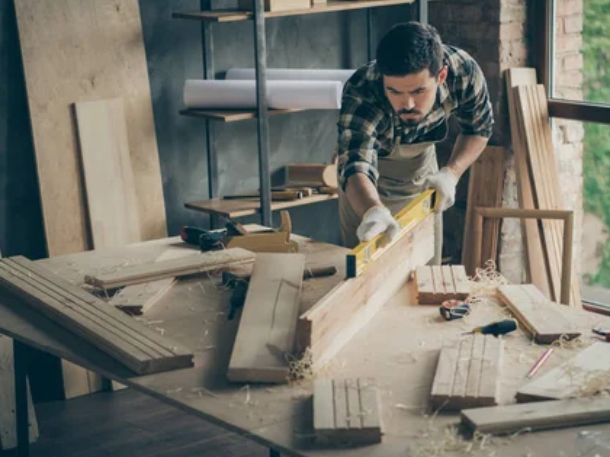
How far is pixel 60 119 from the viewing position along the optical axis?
15.6ft

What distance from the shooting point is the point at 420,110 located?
3.60 metres

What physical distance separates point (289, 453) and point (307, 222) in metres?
3.30

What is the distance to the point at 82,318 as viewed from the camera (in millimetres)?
3134

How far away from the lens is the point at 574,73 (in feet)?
17.8

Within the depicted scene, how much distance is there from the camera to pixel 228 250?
375cm

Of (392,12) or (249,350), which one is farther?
(392,12)

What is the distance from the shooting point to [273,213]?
18.1 ft

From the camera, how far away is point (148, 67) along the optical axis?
5.04 m

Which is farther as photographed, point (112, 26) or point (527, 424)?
point (112, 26)

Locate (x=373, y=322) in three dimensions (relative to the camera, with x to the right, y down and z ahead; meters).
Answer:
(0.19, 0.26, 3.17)

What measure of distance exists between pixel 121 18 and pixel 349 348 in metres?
2.43

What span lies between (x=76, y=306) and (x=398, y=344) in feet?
3.06

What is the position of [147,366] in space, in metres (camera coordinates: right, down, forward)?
(-0.40, 0.35, 2.87)

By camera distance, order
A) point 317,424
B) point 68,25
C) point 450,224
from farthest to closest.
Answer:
point 450,224, point 68,25, point 317,424

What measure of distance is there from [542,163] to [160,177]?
1.77m

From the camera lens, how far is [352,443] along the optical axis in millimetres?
2441

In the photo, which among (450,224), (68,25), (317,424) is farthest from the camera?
(450,224)

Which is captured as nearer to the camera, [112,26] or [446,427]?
[446,427]

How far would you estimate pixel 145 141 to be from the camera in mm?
5030

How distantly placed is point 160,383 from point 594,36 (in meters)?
3.30

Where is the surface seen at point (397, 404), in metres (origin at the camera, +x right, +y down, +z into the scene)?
(0.21, 0.41, 2.63)

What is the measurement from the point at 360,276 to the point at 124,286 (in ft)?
2.68
